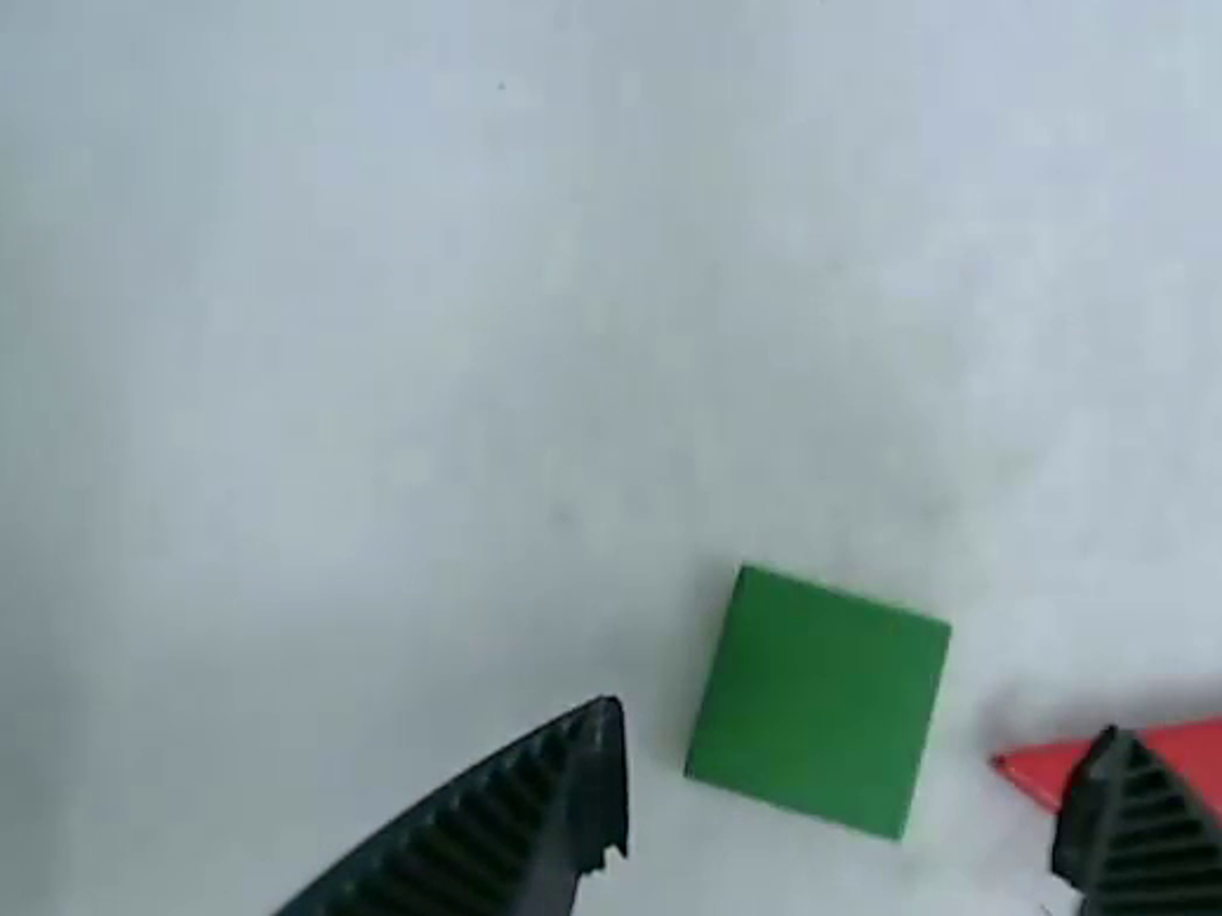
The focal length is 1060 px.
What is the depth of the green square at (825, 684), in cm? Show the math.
Actual span ≈ 3.6 cm
Edge pixels: (789, 811), (851, 594)
Span in the image = √((851 − 789)² + (811 − 594)²) = 226 px
Depth = focal length × actual span / span in the image = 1060 × 3.6 / 226 = 16.9 cm
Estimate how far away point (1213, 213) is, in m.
0.186
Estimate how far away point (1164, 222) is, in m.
0.186
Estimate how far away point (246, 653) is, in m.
0.181
